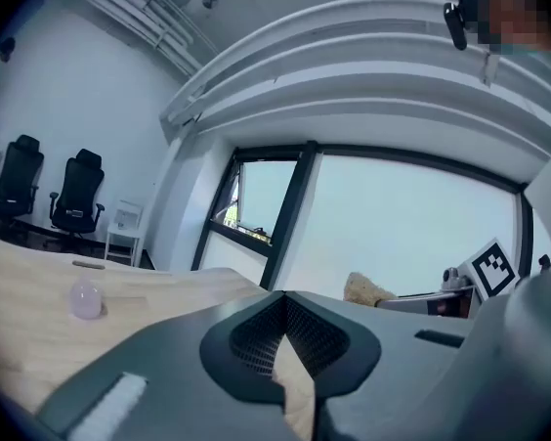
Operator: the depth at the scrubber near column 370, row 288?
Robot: 0.170 m
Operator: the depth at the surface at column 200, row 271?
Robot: 0.661 m
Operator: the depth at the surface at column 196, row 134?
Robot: 1.762 m
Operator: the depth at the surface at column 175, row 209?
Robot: 1.453 m
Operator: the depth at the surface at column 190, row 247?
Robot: 1.429 m
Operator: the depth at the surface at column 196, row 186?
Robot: 1.347 m
